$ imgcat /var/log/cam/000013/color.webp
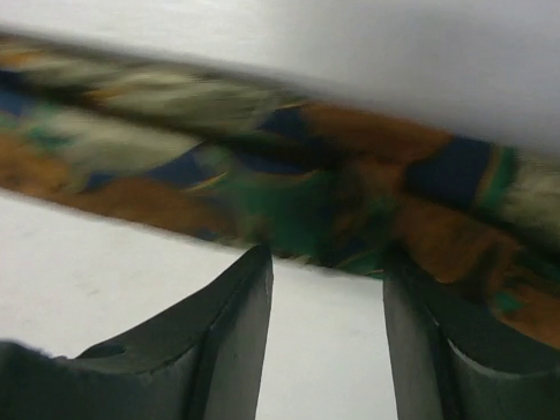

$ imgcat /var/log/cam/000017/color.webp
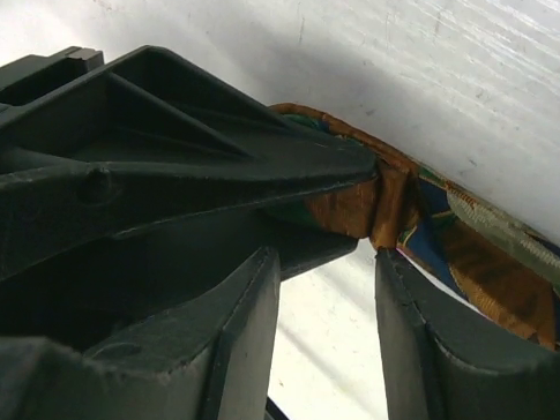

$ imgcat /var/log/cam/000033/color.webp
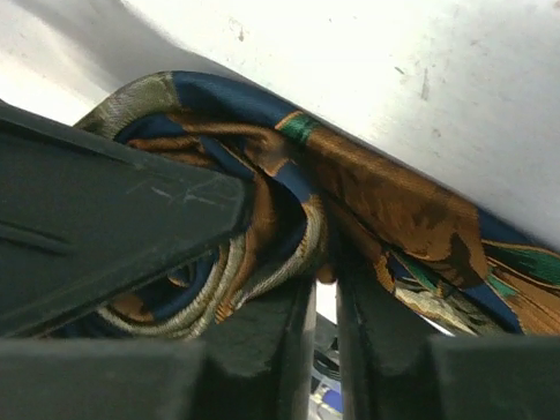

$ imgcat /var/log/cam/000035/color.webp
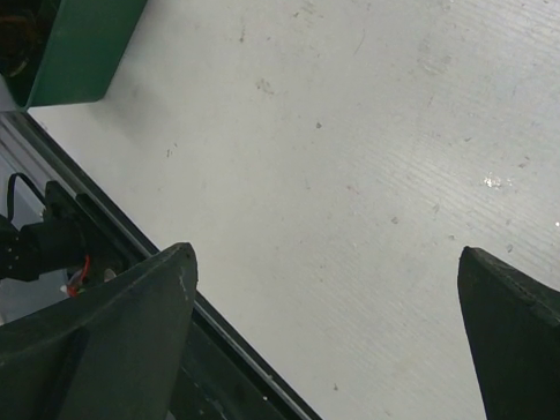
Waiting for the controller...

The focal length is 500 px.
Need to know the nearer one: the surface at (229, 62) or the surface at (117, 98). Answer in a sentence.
For the surface at (229, 62) versus the surface at (117, 98), closer to the camera is the surface at (229, 62).
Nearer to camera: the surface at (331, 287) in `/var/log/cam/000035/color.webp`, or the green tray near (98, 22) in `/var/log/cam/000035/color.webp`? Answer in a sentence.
Of the surface at (331, 287) in `/var/log/cam/000035/color.webp` and the green tray near (98, 22) in `/var/log/cam/000035/color.webp`, the shallower in depth is the surface at (331, 287) in `/var/log/cam/000035/color.webp`.
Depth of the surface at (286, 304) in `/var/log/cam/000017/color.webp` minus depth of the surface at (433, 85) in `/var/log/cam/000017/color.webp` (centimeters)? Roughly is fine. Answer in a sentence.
The extra depth of the surface at (286, 304) in `/var/log/cam/000017/color.webp` over the surface at (433, 85) in `/var/log/cam/000017/color.webp` is 14 centimeters.
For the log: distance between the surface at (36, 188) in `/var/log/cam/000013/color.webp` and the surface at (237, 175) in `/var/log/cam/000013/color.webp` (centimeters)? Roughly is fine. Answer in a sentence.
The straight-line distance between the surface at (36, 188) in `/var/log/cam/000013/color.webp` and the surface at (237, 175) in `/var/log/cam/000013/color.webp` is 6 centimeters.
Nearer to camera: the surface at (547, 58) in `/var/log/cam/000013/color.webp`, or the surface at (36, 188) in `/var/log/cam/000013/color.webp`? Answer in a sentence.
Of the surface at (547, 58) in `/var/log/cam/000013/color.webp` and the surface at (36, 188) in `/var/log/cam/000013/color.webp`, the one in front from the camera's view is the surface at (547, 58) in `/var/log/cam/000013/color.webp`.
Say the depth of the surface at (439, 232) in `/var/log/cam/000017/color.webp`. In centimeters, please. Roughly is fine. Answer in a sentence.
The distance between the lens and the surface at (439, 232) in `/var/log/cam/000017/color.webp` is 15 centimeters.
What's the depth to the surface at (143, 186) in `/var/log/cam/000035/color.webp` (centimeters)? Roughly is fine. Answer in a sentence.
Looking through the camera, the surface at (143, 186) in `/var/log/cam/000035/color.webp` is about 56 centimeters away.
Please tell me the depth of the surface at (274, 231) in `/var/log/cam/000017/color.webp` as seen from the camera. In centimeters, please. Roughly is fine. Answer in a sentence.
Measured from the camera, the surface at (274, 231) in `/var/log/cam/000017/color.webp` is 17 centimeters away.
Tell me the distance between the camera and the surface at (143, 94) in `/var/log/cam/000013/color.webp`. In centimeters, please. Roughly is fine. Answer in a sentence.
The surface at (143, 94) in `/var/log/cam/000013/color.webp` sits 12 centimeters from the camera.
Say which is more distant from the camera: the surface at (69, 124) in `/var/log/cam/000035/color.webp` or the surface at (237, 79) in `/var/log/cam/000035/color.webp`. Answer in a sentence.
Between the surface at (69, 124) in `/var/log/cam/000035/color.webp` and the surface at (237, 79) in `/var/log/cam/000035/color.webp`, the greater distance from the camera belongs to the surface at (69, 124) in `/var/log/cam/000035/color.webp`.
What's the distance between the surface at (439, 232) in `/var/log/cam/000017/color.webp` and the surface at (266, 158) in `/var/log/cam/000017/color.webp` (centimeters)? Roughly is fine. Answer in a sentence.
The distance separating the surface at (439, 232) in `/var/log/cam/000017/color.webp` and the surface at (266, 158) in `/var/log/cam/000017/color.webp` is roughly 6 centimeters.
